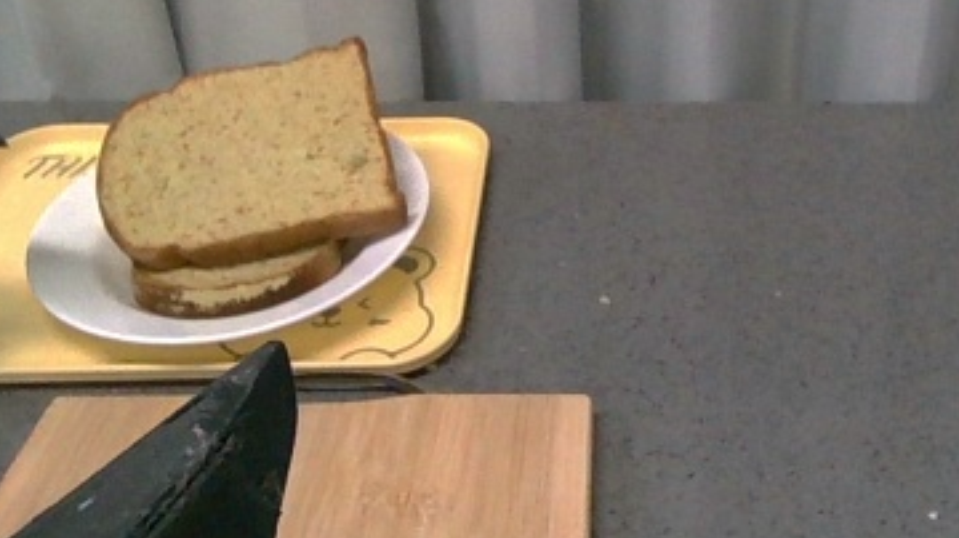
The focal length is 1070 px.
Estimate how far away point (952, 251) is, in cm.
58.6
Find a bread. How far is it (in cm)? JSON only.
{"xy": [233, 166], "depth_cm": 51.3}
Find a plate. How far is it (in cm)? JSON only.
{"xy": [78, 272], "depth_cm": 52.0}
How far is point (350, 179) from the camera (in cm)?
51.0
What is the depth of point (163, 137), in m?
0.52
